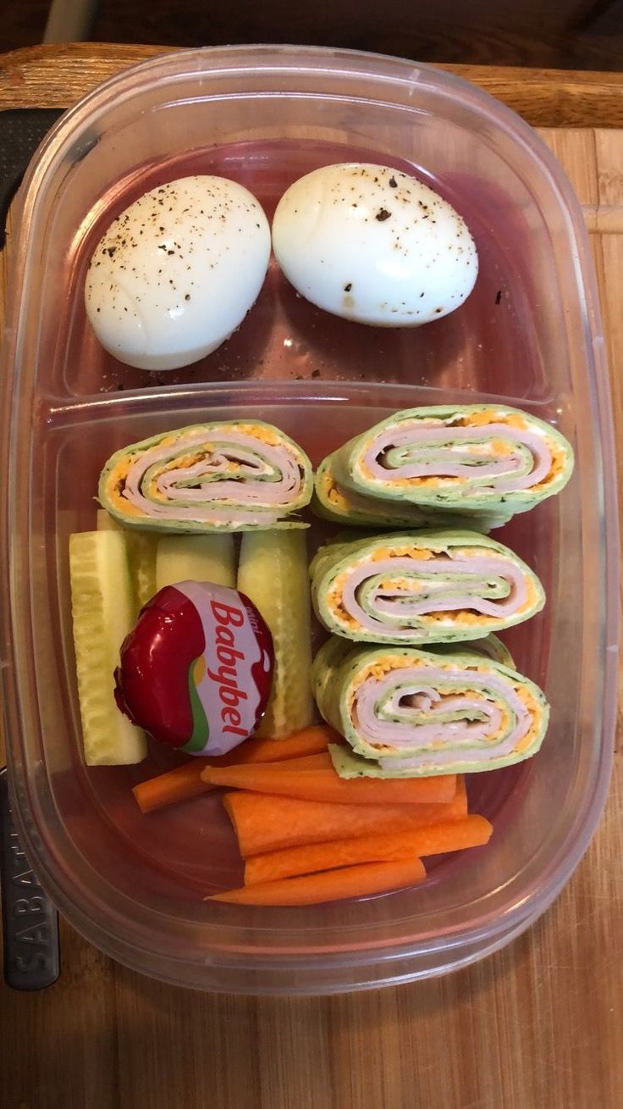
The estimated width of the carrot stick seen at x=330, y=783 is 11 mm.
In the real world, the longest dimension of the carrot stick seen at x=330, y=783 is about 67 mm.
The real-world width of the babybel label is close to 21 mm.
